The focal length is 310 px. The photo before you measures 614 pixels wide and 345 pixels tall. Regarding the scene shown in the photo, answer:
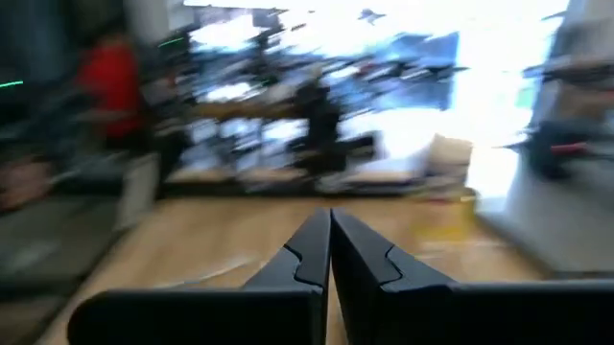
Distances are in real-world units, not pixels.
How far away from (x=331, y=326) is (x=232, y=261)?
0.666ft

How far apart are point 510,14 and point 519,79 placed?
2.204ft

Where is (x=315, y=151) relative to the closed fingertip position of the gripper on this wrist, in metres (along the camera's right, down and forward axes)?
(0.007, -0.049, 0.443)

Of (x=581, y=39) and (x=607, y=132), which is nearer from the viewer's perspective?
(x=607, y=132)

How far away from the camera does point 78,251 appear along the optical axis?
1.768 ft

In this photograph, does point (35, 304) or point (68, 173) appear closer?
point (35, 304)

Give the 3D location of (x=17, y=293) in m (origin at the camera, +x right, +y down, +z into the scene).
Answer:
(-0.419, 0.182, 0.451)

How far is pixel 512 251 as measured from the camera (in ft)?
1.886

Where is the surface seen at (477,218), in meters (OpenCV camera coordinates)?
(0.376, 0.109, 0.678)

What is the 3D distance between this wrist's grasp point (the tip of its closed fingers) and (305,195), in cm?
63.8

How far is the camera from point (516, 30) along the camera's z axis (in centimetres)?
324.4

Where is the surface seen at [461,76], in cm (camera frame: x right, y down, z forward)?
(175.0, -104.2, 346.9)

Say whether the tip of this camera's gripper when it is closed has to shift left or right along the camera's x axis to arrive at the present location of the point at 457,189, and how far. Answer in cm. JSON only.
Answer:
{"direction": "right", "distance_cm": 23.7}

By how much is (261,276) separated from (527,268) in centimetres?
63.0

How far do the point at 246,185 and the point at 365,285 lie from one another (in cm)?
70.0

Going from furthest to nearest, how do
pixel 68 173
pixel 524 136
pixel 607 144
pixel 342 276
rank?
pixel 524 136
pixel 607 144
pixel 68 173
pixel 342 276

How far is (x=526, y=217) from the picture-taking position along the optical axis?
229.3 centimetres

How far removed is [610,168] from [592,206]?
0.515 meters

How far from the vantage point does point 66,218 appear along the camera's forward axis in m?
0.632

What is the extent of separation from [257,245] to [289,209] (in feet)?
0.478

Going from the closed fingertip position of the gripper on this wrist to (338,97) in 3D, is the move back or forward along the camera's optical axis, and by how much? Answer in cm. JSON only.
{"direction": "forward", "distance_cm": 45.1}

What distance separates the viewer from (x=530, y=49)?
3.284 m

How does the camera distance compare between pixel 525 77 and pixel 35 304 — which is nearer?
pixel 35 304

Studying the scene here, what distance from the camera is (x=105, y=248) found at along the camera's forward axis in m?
0.546

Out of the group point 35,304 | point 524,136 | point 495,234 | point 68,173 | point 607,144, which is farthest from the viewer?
point 524,136

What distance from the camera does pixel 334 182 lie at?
30.87 inches

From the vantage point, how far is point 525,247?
56.7cm
